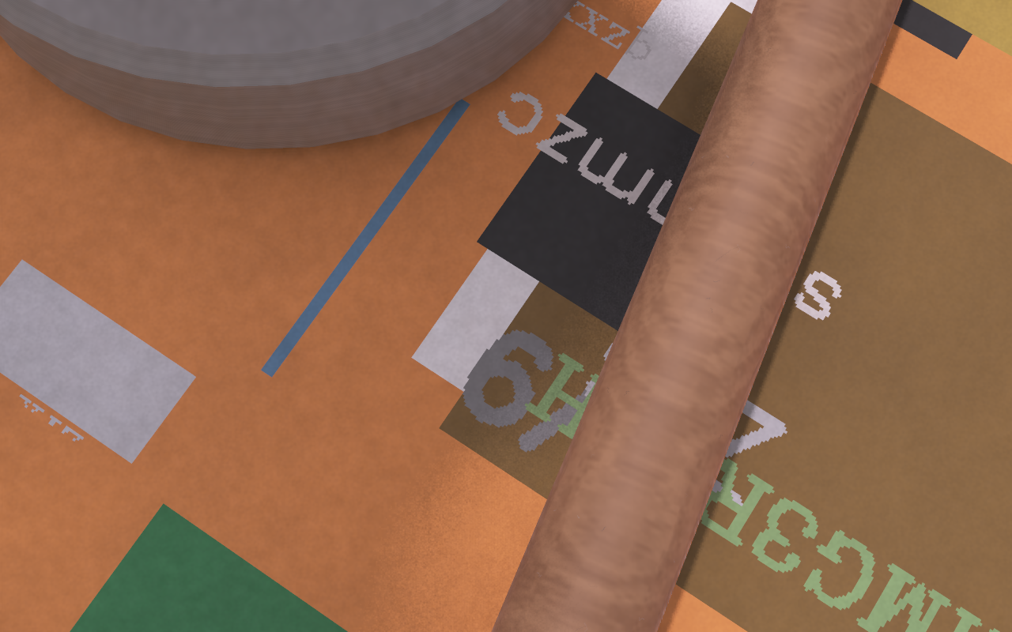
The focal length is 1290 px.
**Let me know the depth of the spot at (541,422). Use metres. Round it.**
around 0.24 m

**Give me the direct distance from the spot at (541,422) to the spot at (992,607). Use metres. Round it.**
around 0.09 m

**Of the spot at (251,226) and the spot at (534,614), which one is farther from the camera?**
the spot at (251,226)

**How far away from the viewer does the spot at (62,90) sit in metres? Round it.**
around 0.25 m

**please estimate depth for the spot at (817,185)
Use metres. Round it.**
around 0.23 m

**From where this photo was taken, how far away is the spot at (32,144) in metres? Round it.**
around 0.25 m

